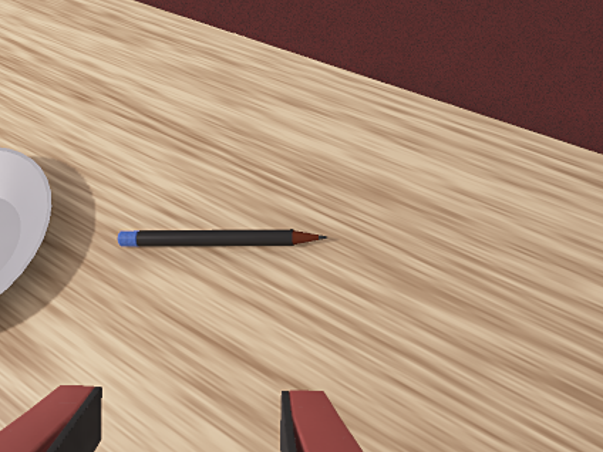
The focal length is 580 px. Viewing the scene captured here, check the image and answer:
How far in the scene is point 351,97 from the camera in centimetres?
44.1

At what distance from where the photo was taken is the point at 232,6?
1.974m

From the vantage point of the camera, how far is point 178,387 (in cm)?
34.2

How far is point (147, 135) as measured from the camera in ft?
1.469

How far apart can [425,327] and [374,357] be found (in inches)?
1.36

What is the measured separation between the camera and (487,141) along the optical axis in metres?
0.405

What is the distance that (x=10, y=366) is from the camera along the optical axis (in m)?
0.361

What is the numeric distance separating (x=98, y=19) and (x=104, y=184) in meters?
0.198

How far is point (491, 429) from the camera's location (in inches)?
12.27

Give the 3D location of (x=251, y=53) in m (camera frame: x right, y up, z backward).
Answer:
(-0.042, 0.144, -0.480)

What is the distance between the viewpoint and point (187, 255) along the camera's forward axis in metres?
0.388

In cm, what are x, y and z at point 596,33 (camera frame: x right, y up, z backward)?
(83.4, 54.9, -169.7)
